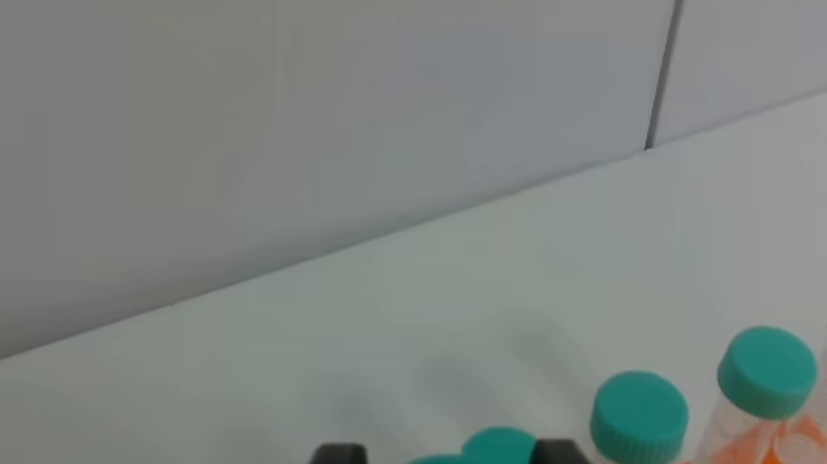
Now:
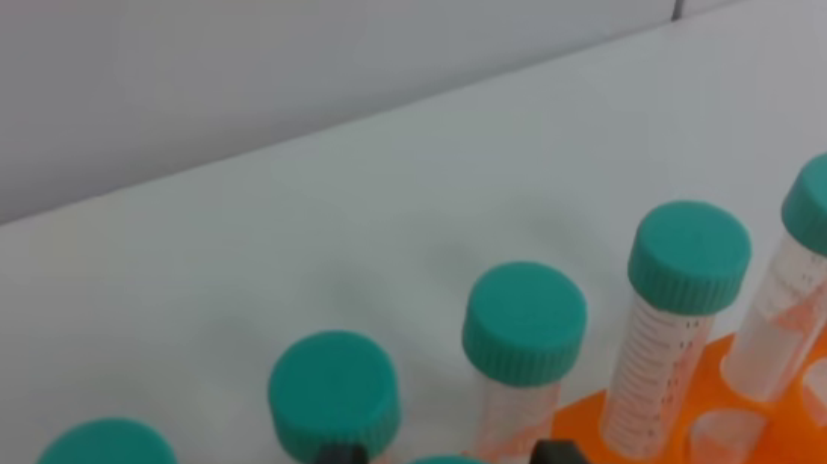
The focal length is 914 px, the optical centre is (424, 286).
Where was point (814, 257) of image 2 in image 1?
[745, 415]
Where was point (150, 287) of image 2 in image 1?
[177, 407]
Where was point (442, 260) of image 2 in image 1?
[438, 379]
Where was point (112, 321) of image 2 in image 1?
[144, 439]
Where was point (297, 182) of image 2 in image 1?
[308, 304]
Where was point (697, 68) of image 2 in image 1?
[668, 193]
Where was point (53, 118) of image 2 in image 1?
[93, 253]
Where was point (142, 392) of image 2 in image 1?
out of view
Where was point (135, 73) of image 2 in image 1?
[166, 212]
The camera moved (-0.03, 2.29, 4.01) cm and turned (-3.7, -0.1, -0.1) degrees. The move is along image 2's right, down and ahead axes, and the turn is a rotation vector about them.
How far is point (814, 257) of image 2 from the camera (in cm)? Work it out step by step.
Match in image 1: (745, 415)
Lens distortion: small
Corrected for the turn = (745, 415) rotated by (3.7, 0.1, 0.1) degrees = (744, 356)
Shift in y = 356 - 257 = 99 px
Pixels from centre = 356 - 286 = 70 px
Depth = (focal length × move down - pixels from centre × move ahead) / shift = (914 × 2.29 - 70 × 4.01) / 99 = (2093.06 - 280.7) / 99 = 1812.36 / 99 = 18.3 cm
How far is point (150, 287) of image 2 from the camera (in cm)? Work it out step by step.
Match in image 1: (177, 407)
Lens distortion: small
Corrected for the turn = (177, 407) rotated by (3.7, 0.1, 0.1) degrees = (180, 347)
Shift in y = 347 - 287 = 60 px
Pixels from centre = 347 - 286 = 61 px
Depth = (focal length × move down - pixels from centre × move ahead) / shift = (914 × 2.29 - 61 × 4.01) / 60 = (2093.06 - 244.61) / 60 = 1848.45 / 60 = 30.8 cm
